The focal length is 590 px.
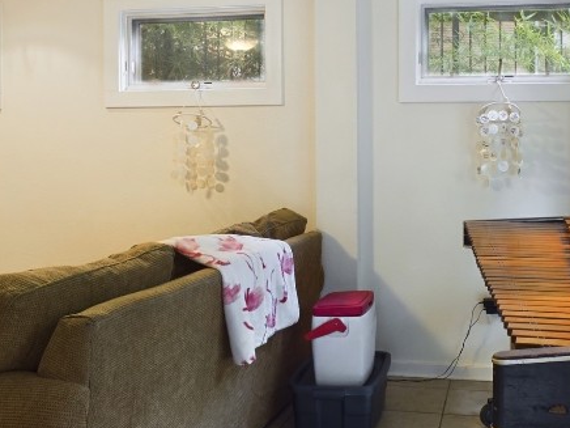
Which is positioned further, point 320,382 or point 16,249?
point 16,249

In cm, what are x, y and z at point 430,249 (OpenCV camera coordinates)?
(85, 20, 331)

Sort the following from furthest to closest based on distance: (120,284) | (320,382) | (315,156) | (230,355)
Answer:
(315,156), (320,382), (230,355), (120,284)

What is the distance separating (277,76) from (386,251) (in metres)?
1.21

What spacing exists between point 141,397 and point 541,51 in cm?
263

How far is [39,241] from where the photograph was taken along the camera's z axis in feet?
13.3

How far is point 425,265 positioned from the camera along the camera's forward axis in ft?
10.9

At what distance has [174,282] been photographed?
2078mm

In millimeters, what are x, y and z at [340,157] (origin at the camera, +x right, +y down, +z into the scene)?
(332, -324, 3287)

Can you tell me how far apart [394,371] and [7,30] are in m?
3.18

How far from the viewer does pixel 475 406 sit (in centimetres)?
293

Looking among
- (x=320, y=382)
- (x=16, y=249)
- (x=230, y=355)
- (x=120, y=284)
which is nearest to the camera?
(x=120, y=284)

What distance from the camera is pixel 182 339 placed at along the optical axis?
2043 mm

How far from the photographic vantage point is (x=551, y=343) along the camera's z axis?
43.5 inches

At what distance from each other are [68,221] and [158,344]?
230cm

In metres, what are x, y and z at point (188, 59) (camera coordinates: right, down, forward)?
(-0.57, -0.98, 3.75)

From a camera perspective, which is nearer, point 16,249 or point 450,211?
point 450,211

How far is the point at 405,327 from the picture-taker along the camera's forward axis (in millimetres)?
3386

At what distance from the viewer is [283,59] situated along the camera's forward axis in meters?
3.45

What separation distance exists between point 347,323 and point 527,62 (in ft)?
5.81

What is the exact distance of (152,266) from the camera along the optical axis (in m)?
2.11

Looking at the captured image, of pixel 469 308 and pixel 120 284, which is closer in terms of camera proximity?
pixel 120 284

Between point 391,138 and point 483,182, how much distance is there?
1.92ft
